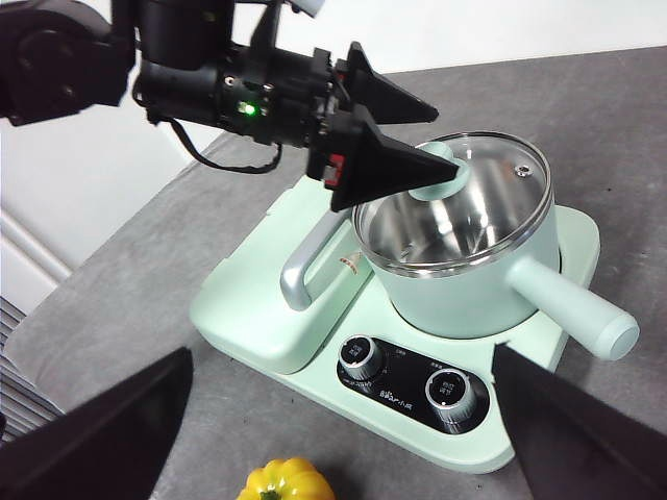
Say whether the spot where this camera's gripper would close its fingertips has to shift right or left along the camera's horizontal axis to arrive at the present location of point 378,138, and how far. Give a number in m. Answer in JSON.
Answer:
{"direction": "right", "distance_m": 0.024}

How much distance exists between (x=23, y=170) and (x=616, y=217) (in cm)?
145.4

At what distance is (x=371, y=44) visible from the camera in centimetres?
90.6

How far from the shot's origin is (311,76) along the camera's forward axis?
30.9cm

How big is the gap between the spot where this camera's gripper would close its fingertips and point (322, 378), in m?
0.301

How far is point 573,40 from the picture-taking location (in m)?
0.704

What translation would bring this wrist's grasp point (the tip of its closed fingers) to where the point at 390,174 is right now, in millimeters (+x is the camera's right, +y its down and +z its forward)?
(33, -82, 206)

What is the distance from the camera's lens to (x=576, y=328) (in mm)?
292

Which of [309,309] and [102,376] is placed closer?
[309,309]

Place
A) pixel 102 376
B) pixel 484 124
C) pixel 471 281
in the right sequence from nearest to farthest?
pixel 471 281, pixel 102 376, pixel 484 124

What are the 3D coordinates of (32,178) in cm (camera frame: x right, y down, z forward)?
(-87.9, -19.9, 134.2)

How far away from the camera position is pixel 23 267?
4.485ft

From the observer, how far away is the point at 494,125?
668 millimetres

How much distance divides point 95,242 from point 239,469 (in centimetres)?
128.3

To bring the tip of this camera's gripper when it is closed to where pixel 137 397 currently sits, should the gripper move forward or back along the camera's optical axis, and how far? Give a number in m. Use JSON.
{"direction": "back", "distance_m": 0.029}

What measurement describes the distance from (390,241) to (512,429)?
1.008 feet

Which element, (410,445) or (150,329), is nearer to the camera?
(410,445)

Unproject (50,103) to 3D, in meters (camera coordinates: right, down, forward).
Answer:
(-0.176, -0.088, 0.285)

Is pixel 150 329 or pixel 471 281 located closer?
pixel 471 281

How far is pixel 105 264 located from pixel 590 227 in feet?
2.500

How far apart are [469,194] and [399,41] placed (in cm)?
59.6

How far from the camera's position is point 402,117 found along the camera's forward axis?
1.308 ft

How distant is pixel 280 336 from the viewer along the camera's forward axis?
42.2 centimetres

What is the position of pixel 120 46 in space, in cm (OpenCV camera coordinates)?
(-13.1, -12.0, 27.9)

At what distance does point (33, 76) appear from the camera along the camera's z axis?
27.3cm

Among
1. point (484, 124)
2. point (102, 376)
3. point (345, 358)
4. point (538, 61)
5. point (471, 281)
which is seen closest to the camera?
point (471, 281)

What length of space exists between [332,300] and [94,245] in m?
1.321
